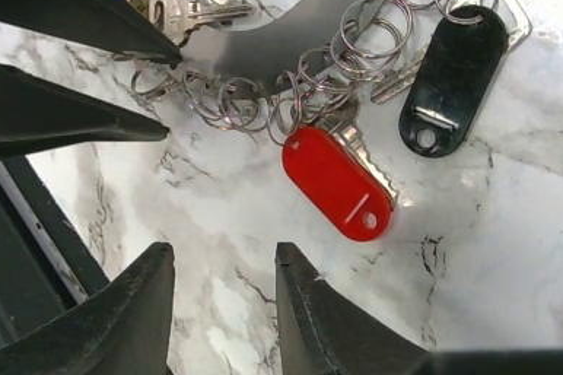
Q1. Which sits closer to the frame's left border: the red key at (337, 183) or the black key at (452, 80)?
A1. The red key

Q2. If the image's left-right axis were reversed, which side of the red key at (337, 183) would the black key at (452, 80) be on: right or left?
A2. Left

